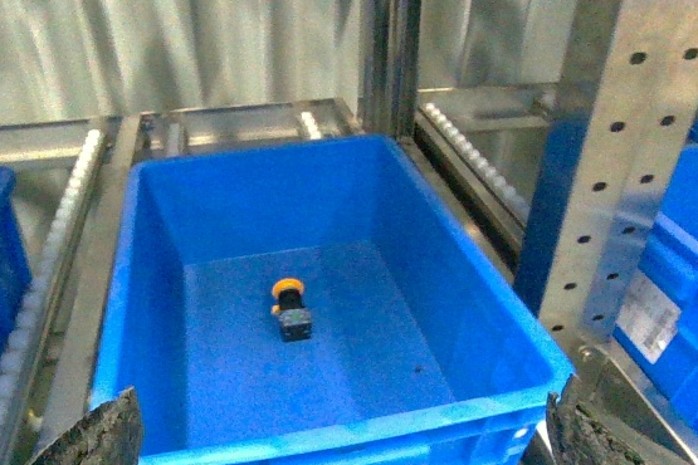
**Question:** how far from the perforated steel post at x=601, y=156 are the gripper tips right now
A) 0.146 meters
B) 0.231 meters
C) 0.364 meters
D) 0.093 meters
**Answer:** C

